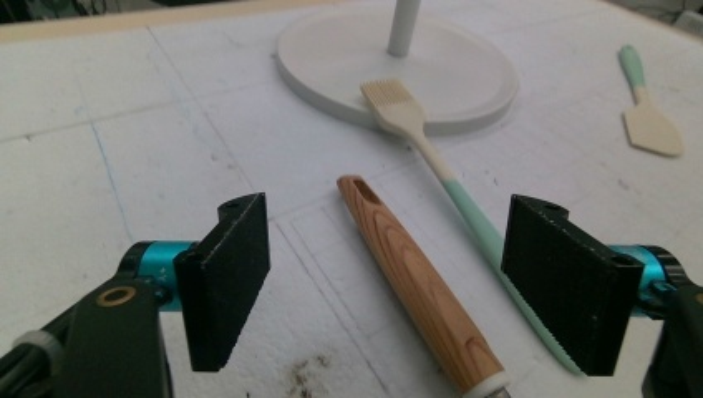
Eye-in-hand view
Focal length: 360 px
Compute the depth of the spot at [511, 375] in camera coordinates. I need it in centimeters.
14.7 cm.

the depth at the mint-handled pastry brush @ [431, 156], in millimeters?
215 mm.

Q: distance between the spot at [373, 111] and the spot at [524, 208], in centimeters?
15.7 cm.

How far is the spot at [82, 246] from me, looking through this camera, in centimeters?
16.7 cm.

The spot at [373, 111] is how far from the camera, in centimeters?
23.9 cm.

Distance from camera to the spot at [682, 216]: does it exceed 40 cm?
No.

